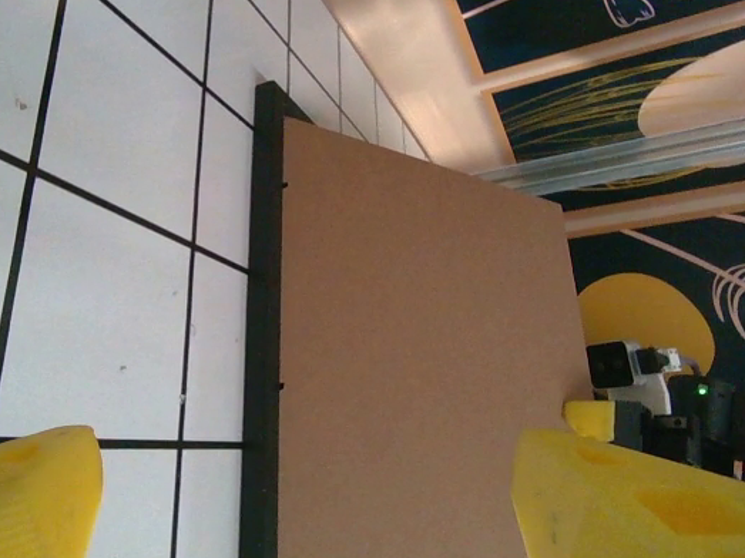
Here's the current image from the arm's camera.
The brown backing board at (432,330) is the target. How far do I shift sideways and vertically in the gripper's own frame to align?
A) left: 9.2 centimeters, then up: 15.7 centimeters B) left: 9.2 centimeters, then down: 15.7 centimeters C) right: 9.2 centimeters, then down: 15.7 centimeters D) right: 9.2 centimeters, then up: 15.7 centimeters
C
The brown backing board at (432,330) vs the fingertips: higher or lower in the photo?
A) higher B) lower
A
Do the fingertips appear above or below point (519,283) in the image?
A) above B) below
B
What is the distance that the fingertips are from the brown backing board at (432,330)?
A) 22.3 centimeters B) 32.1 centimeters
B
